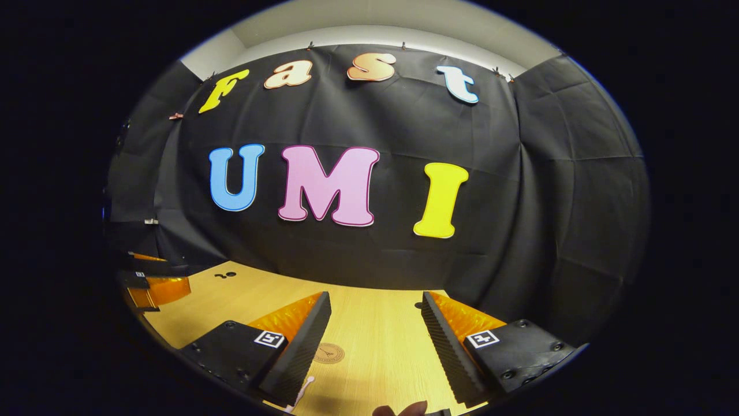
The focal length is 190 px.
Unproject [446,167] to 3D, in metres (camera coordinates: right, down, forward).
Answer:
(0.279, -0.189, 0.624)

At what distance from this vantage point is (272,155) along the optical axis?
2.042ft

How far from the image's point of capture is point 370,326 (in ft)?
1.53

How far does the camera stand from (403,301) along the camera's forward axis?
62.7cm

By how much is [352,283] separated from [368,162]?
1.860 ft

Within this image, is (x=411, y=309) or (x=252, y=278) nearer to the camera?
(x=411, y=309)

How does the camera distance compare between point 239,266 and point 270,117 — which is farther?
point 239,266

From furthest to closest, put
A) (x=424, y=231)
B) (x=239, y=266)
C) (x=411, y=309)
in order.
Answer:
(x=239, y=266) > (x=424, y=231) > (x=411, y=309)

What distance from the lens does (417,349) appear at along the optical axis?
34.7cm

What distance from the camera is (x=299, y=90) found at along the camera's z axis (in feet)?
1.88

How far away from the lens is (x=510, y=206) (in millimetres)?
653

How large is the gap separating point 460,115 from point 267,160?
2.675ft

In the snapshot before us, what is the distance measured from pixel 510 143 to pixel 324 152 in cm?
82.6

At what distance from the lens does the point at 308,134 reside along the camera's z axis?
0.61 m

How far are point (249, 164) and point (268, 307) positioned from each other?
628 mm

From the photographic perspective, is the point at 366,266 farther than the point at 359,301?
Yes

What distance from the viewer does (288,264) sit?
73.2cm

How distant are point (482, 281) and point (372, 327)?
0.52 meters

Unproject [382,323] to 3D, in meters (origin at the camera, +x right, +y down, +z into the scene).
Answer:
(0.036, 0.392, 0.483)

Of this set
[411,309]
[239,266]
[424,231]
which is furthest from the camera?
[239,266]

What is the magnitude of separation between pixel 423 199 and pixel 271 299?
716 millimetres

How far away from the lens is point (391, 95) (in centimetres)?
58.7

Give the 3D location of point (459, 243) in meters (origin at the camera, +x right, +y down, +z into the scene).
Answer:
(0.367, 0.143, 0.693)
